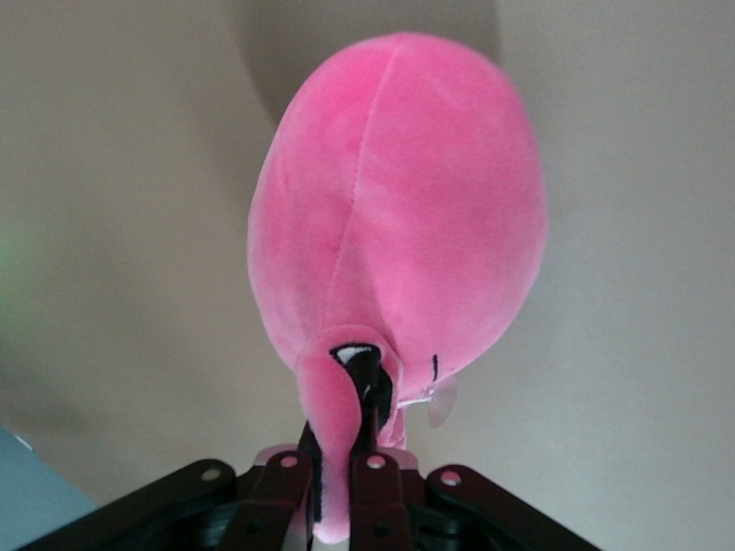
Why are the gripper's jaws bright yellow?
The gripper's jaws are actually black, not yellow.
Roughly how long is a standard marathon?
About 42 kilometres
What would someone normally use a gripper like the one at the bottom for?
It is normally used for grasping, holding and moving objects.
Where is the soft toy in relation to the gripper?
The soft toy is held between the gripper's jaws, with most of it above them.
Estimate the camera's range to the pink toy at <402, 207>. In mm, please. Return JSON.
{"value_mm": 166}
